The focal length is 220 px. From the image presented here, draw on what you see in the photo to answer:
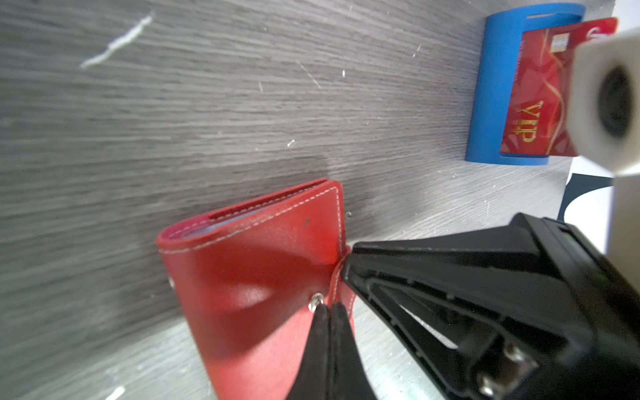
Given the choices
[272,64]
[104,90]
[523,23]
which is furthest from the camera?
[523,23]

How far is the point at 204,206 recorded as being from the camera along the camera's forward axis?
3.37 inches

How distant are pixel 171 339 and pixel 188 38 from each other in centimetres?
10.5

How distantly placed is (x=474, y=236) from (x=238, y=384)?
111mm

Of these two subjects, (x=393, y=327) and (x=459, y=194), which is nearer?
(x=393, y=327)

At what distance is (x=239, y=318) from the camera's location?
7.8 cm

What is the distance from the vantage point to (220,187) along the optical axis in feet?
0.287

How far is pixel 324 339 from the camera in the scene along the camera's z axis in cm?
7.3

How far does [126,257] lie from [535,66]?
26.2cm

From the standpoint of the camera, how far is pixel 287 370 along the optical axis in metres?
0.099

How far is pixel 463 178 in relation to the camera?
7.91 inches

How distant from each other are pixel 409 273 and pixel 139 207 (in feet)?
0.330

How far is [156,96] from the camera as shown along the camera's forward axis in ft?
0.233

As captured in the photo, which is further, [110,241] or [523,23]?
[523,23]

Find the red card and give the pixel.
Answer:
[534,104]

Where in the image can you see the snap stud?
[315,300]

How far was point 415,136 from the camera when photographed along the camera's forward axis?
0.150m

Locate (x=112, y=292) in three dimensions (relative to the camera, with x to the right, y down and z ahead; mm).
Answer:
(-71, 31, 75)

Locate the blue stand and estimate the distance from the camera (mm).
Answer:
(492, 87), 173 mm

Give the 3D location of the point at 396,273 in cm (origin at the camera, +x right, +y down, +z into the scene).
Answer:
(3.1, 3.1, 9.3)
